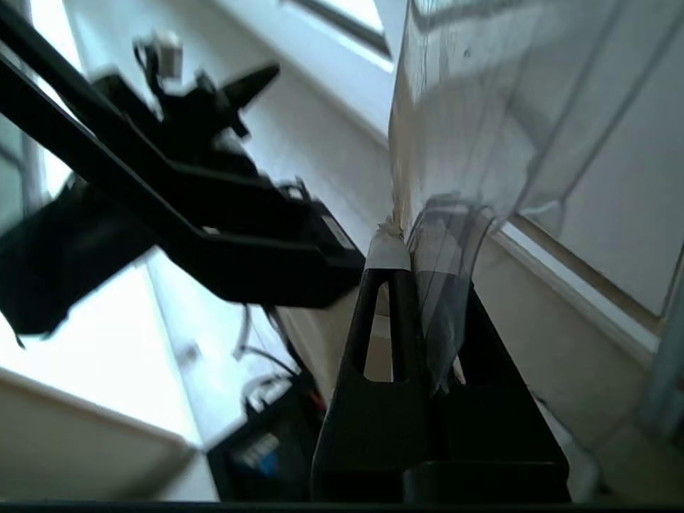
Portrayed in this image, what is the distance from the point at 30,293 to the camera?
1.986 ft

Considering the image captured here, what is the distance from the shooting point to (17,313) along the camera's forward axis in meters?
0.603

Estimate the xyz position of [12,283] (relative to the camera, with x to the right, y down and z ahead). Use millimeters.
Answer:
(-405, 33, 597)

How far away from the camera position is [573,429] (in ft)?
3.974

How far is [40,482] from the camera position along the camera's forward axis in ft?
4.414

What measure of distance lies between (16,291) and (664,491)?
1361mm

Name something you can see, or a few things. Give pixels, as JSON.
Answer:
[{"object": "inspection card", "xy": [483, 120]}]

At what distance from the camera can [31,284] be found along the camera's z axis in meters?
0.603

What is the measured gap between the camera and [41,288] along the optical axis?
1.992 ft

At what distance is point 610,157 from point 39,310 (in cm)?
94.2

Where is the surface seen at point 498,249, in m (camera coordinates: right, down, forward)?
(0.549, -0.024, 1.585)

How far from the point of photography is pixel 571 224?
3.684 ft

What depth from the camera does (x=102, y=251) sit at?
0.614m
